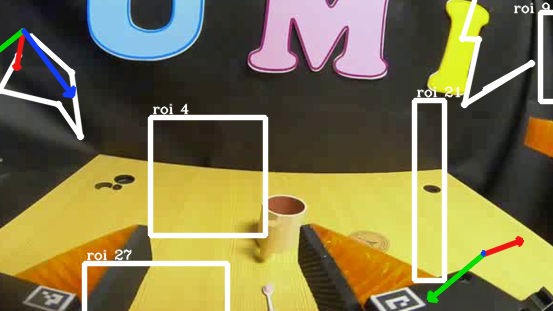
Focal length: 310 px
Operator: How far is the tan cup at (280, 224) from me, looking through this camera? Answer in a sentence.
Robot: Looking through the camera, the tan cup at (280, 224) is about 19 inches away.
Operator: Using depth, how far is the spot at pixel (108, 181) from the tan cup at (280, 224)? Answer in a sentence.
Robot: Taking depth into account, the spot at pixel (108, 181) and the tan cup at (280, 224) are 17 inches apart.
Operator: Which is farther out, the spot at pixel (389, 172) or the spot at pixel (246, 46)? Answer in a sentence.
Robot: Between the spot at pixel (389, 172) and the spot at pixel (246, 46), the one lying at greater depth is the spot at pixel (389, 172).
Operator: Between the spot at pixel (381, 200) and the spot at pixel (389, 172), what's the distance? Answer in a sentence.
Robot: From the spot at pixel (381, 200) to the spot at pixel (389, 172) it is 8 inches.
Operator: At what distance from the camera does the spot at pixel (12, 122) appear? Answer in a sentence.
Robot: Seen from the camera, the spot at pixel (12, 122) lies at a depth of 23 inches.
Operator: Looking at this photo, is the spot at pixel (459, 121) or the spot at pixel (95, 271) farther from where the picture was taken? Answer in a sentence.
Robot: Ranking the spot at pixel (459, 121) and the spot at pixel (95, 271) by depth, the farther comes out as the spot at pixel (459, 121).
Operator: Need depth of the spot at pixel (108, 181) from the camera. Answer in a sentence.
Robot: The picture puts the spot at pixel (108, 181) at a depth of 25 inches.
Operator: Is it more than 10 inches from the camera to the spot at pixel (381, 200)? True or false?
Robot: True
